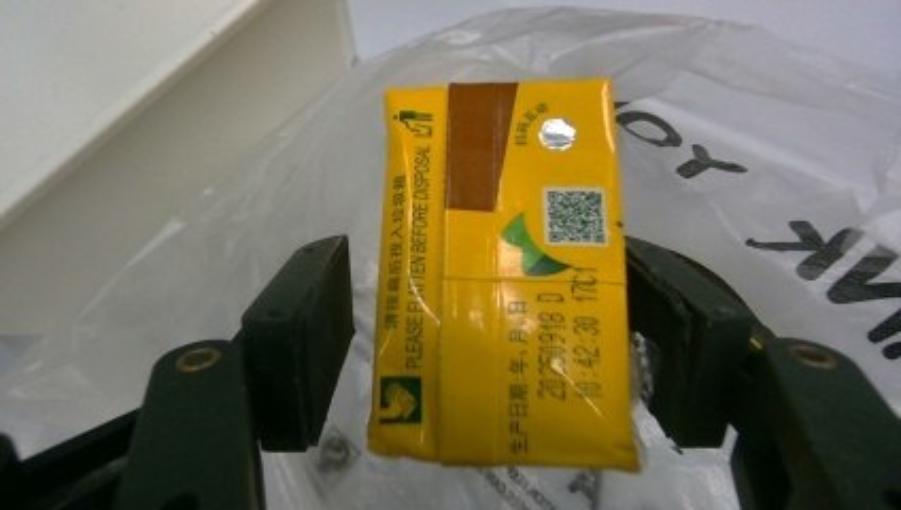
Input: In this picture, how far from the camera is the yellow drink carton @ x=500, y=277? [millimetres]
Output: About 71 mm.
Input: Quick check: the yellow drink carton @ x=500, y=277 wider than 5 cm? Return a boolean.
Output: false
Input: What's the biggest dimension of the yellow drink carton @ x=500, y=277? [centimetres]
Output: Roughly 6.2 cm at its longest.
